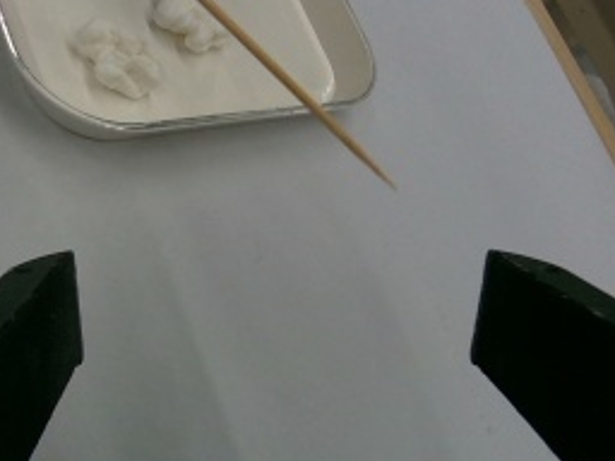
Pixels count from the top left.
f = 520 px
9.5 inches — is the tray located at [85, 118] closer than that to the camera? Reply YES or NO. YES
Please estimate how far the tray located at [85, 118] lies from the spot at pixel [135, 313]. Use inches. 2.2 inches
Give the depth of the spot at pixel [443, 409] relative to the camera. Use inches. 8.0 inches
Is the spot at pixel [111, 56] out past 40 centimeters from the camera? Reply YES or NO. NO
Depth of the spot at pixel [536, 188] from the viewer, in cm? 31.2 centimeters
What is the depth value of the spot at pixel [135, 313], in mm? 144 millimeters
